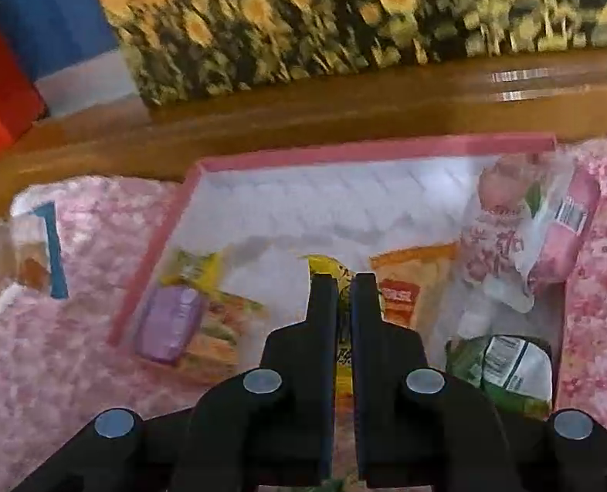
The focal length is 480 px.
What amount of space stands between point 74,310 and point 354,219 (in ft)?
0.832

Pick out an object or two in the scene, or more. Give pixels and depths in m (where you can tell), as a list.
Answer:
- yellow packet [334, 273]
- green packet [500, 365]: 0.190 m
- orange snack bar [408, 288]: 0.252 m
- purple packet [172, 327]: 0.311 m
- pink-white packet [539, 234]: 0.196 m
- shallow pink-rimmed white tray [358, 198]: 0.329 m

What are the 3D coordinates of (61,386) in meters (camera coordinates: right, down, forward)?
(-0.189, 0.117, 0.328)

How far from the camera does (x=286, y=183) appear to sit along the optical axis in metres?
0.366

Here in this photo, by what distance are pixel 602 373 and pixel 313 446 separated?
0.640 ft

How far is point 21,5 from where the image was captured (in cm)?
55.8

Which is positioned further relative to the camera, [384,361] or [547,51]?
[547,51]

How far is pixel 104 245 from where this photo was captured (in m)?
0.430

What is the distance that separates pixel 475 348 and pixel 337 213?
15.6cm

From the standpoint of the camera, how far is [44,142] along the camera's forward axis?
1.765 ft

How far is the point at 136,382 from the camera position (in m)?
0.311

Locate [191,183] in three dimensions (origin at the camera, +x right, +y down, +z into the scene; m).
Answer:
(-0.093, -0.049, 0.383)

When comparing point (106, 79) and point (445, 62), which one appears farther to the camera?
point (106, 79)

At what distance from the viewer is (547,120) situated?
0.270 m

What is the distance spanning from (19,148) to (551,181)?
639 mm

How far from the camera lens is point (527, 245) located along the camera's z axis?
0.654 ft

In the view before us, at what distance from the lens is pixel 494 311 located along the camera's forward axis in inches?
8.73

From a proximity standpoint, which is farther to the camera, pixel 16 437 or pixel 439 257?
pixel 16 437
